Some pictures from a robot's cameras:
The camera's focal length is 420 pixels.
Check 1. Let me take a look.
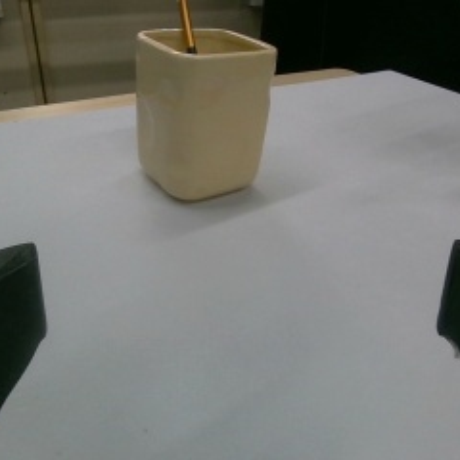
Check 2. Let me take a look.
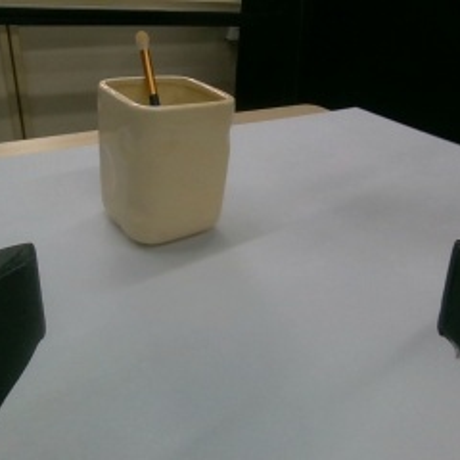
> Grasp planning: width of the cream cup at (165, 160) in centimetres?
about 10 cm
